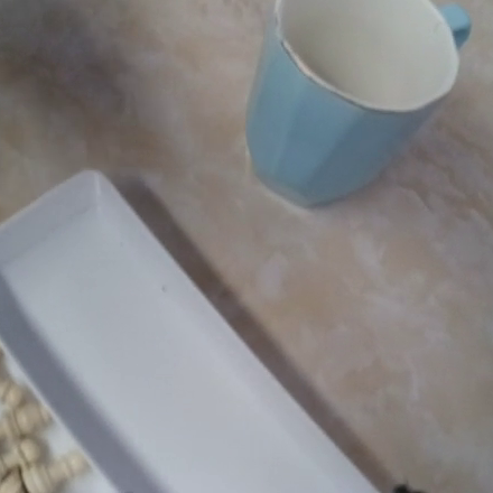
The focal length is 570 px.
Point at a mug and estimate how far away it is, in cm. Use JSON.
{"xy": [359, 62], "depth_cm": 28.1}
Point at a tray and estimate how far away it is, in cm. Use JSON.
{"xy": [142, 372], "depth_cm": 26.2}
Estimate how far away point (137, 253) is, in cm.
28.4
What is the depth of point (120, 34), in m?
0.340
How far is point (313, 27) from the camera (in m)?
0.261
